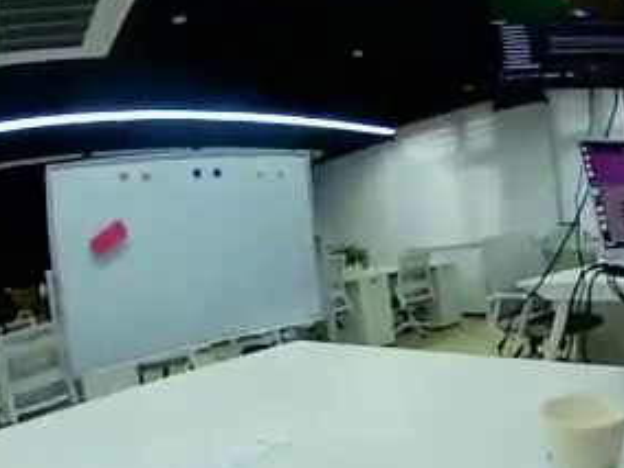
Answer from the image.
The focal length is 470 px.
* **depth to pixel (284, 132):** 5.90 m.
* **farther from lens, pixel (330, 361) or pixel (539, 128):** Pixel (539, 128).
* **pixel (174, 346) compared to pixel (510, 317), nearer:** Pixel (174, 346).
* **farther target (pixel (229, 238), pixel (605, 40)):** Pixel (229, 238).
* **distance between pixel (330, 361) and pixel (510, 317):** 1.85 m.
